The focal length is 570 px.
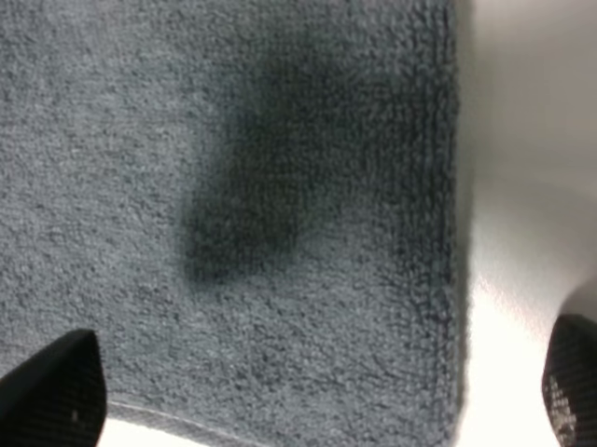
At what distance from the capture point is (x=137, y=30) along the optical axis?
5.18 inches

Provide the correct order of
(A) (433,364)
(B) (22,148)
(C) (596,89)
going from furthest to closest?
(B) (22,148) → (A) (433,364) → (C) (596,89)

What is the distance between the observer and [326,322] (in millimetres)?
136

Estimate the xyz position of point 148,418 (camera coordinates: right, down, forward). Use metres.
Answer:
(-0.045, 0.059, 0.171)

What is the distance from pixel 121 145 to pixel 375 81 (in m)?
0.07

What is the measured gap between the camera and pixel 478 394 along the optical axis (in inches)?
5.09

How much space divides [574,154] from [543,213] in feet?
0.04

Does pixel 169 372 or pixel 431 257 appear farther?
pixel 169 372

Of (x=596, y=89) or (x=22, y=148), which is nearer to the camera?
(x=596, y=89)

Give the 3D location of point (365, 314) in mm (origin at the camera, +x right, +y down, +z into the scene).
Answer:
(16, 21, 131)

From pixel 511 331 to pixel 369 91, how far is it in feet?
0.19

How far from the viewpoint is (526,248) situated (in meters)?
0.12

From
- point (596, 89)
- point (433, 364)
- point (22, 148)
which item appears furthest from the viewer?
point (22, 148)

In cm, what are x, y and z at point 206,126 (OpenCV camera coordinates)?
(-2.1, -2.2, 13.2)

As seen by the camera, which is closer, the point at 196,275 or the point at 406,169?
the point at 406,169

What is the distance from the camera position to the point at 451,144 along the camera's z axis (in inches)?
4.45

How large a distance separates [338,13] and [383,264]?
54mm

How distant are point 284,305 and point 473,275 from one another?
4.5cm

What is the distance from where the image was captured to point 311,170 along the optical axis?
0.413 feet

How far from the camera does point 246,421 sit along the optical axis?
0.15 metres

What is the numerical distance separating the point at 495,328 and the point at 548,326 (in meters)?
0.01

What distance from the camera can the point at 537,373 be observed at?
0.12 m

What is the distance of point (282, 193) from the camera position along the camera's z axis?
0.13m
